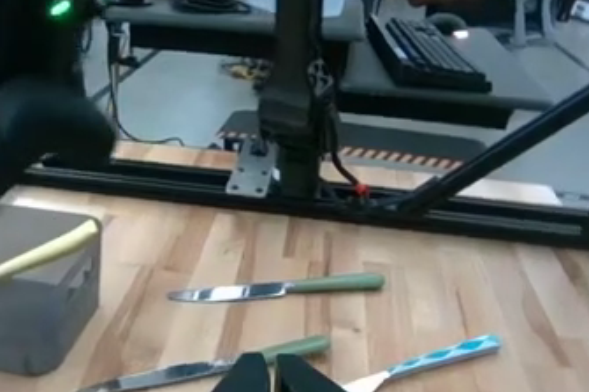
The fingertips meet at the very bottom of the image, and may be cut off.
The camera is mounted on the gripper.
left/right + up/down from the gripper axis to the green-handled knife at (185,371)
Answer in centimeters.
3.9 to the left and 17.7 down

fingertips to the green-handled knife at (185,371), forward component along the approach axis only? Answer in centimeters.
31.7

